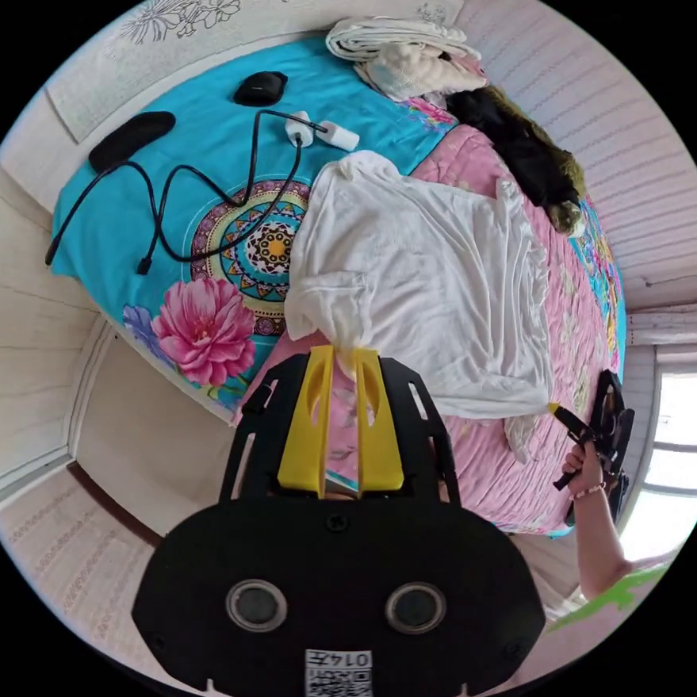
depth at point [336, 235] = 21.7 cm.
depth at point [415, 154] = 27.1 cm.
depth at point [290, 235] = 21.2 cm.
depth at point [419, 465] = 6.6 cm.
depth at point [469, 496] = 27.6 cm.
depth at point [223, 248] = 19.8 cm.
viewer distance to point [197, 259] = 19.4 cm.
